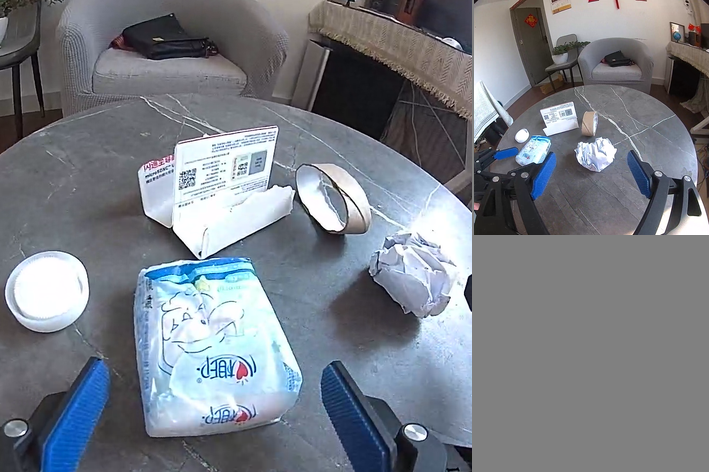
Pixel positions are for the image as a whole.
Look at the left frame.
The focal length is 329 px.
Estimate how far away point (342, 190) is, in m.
0.179
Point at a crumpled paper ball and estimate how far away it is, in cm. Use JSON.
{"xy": [413, 275], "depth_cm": 14.7}
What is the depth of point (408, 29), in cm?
71.2
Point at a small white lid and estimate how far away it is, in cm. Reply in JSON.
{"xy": [47, 291], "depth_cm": 12.9}
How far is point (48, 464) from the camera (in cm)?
6.2
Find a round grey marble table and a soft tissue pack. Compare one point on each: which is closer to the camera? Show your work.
Round grey marble table: pixel (88, 179), depth ≈ 20.4 cm
Soft tissue pack: pixel (211, 345), depth ≈ 11.8 cm
Comparison: 11.8 < 20.4
Closer to the camera: soft tissue pack
